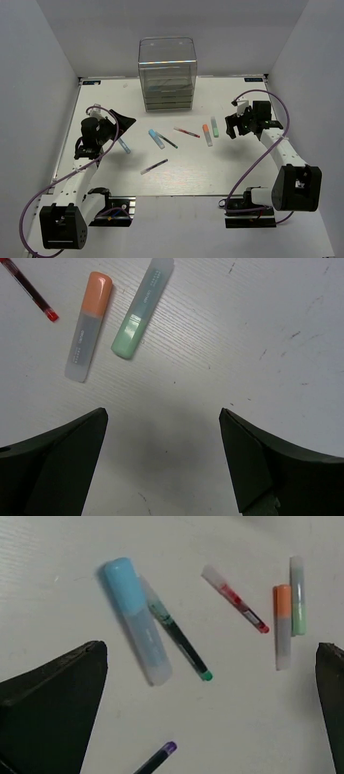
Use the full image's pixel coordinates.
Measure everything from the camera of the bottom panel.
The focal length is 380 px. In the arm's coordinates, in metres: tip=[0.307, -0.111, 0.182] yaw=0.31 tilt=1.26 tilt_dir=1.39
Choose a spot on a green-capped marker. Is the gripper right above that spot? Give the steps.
Green-capped marker: at (297, 596)
Spot straight below the gripper: (6, 650)
Error right in the image ~ 0.404 m
Error up in the image ~ 0.080 m
Image right, in the arm's axes = (cos(yaw), sin(yaw)) = (cos(0.31), sin(0.31)) = (0.952, 0.305)
Image up, in the arm's axes = (-sin(yaw), cos(yaw)) = (-0.305, 0.952)
Move = error right * image right + error up * image up = 0.404 * (0.952, 0.305) + 0.080 * (-0.305, 0.952) = (0.360, 0.199) m
Goal = tip + move = (0.307, -0.111) + (0.360, 0.199) = (0.667, 0.088) m
Distance to move = sqrt(0.360**2 + 0.199**2) = 0.411 m
Lined up (within 0.02 m)? 0.411 >= 0.02, so no
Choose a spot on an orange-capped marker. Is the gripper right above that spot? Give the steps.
Orange-capped marker: at (281, 625)
Spot straight below the gripper: (6, 650)
Error right in the image ~ 0.354 m
Error up in the image ~ 0.034 m
Image right, in the arm's axes = (cos(yaw), sin(yaw)) = (cos(0.31), sin(0.31)) = (0.952, 0.305)
Image up, in the arm's axes = (-sin(yaw), cos(yaw)) = (-0.305, 0.952)
Move = error right * image right + error up * image up = 0.354 * (0.952, 0.305) + 0.034 * (-0.305, 0.952) = (0.327, 0.140) m
Goal = tip + move = (0.307, -0.111) + (0.327, 0.140) = (0.634, 0.029) m
Distance to move = sqrt(0.327**2 + 0.140**2) = 0.356 m
Lined up (within 0.02 m)? 0.356 >= 0.02, so no
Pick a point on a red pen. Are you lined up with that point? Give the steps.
Red pen: at (234, 599)
Spot straight below the gripper: (6, 650)
Error right in the image ~ 0.248 m
Error up in the image ~ 0.059 m
Image right, in the arm's axes = (cos(yaw), sin(yaw)) = (cos(0.31), sin(0.31)) = (0.952, 0.305)
Image up, in the arm's axes = (-sin(yaw), cos(yaw)) = (-0.305, 0.952)
Move = error right * image right + error up * image up = 0.248 * (0.952, 0.305) + 0.059 * (-0.305, 0.952) = (0.218, 0.132) m
Goal = tip + move = (0.307, -0.111) + (0.218, 0.132) = (0.525, 0.021) m
Distance to move = sqrt(0.218**2 + 0.132**2) = 0.255 m
Lined up (within 0.02 m)? 0.255 >= 0.02, so no
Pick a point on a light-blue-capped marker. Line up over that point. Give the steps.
Light-blue-capped marker: at (136, 619)
Spot straight below the gripper: (6, 650)
Error right in the image ~ 0.096 m
Error up in the image ~ 0.025 m
Image right, in the arm's axes = (cos(yaw), sin(yaw)) = (cos(0.31), sin(0.31)) = (0.952, 0.305)
Image up, in the arm's axes = (-sin(yaw), cos(yaw)) = (-0.305, 0.952)
Move = error right * image right + error up * image up = 0.096 * (0.952, 0.305) + 0.025 * (-0.305, 0.952) = (0.084, 0.053) m
Goal = tip + move = (0.307, -0.111) + (0.084, 0.053) = (0.391, -0.058) m
Distance to move = sqrt(0.084**2 + 0.053**2) = 0.099 m
Lined up already (within 0.02 m)? 0.099 >= 0.02, so no
